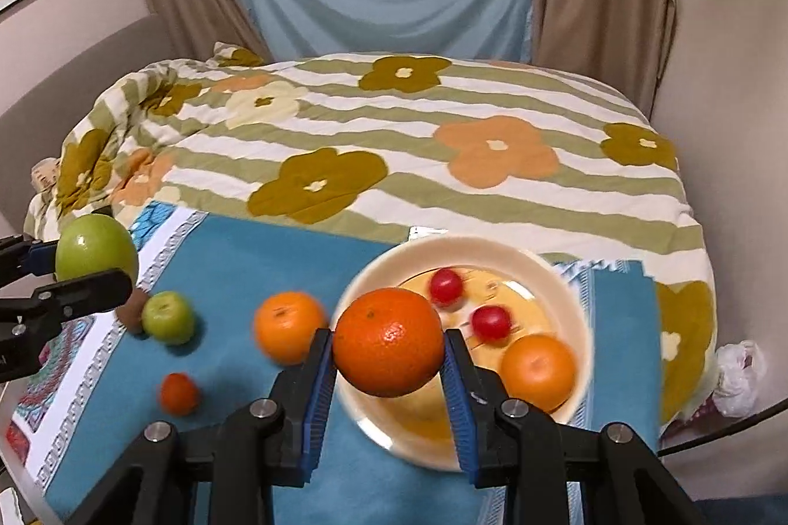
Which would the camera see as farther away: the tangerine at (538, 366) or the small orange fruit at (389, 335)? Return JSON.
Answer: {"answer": "tangerine"}
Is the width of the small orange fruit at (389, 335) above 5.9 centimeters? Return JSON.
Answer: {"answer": false}
